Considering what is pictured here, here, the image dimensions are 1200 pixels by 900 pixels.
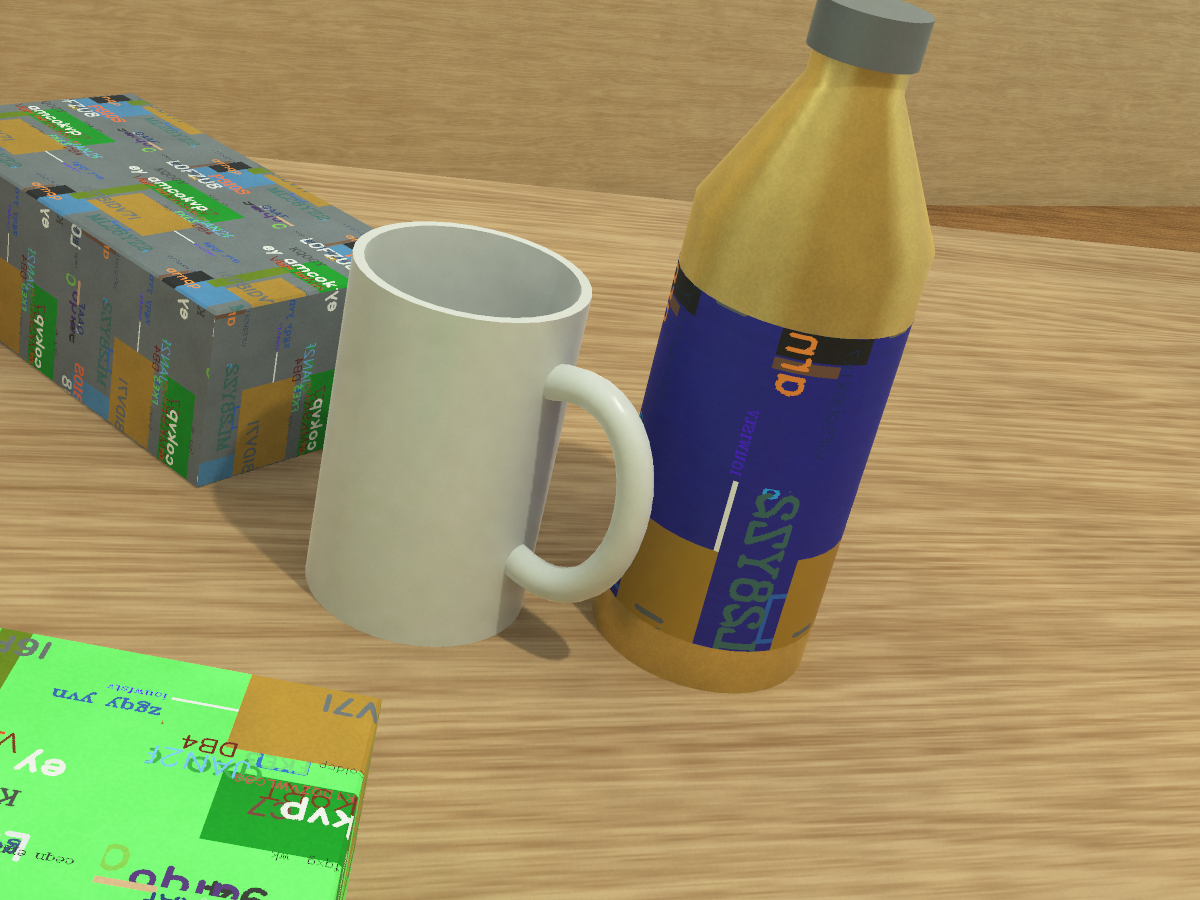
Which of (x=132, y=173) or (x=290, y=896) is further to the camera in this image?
(x=132, y=173)

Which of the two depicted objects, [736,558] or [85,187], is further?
[85,187]

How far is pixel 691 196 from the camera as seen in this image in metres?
3.452

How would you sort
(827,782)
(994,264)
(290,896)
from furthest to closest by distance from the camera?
(994,264) > (827,782) > (290,896)

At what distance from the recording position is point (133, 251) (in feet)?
1.645

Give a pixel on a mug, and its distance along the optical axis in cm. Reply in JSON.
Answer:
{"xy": [460, 437], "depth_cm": 42.5}

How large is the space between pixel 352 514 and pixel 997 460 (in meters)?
0.305

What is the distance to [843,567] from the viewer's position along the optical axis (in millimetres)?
546

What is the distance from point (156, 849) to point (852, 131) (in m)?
0.242

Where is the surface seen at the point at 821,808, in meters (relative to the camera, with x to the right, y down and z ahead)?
(0.059, 0.095, 0.430)

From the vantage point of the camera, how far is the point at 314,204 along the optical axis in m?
0.568

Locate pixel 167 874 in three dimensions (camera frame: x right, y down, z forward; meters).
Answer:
(-0.071, 0.070, 0.266)

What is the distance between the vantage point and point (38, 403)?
1.735 feet

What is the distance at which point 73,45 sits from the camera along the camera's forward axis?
8.688 ft

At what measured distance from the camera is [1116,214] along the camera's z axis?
4.096 m

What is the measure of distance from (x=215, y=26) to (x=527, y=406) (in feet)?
8.231

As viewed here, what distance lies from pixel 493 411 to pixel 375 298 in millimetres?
42

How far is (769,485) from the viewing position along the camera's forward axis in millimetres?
434
